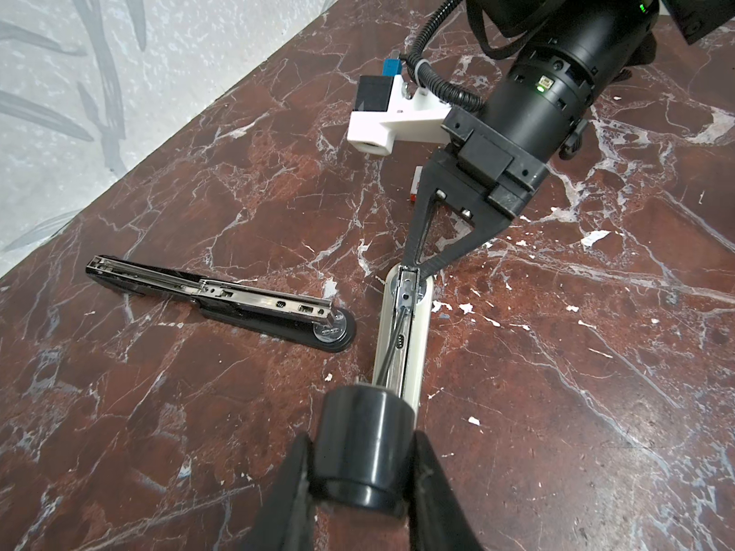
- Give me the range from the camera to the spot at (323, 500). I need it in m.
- I'd estimate 0.071 m.
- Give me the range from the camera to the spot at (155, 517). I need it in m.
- I'd estimate 0.221 m.
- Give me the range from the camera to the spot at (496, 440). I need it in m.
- I'd estimate 0.215 m.
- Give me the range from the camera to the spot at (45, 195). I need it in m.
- I'd estimate 0.400 m.
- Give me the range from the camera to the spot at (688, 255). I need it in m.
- I'd estimate 0.259 m.
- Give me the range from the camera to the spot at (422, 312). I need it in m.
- I'd estimate 0.227 m.
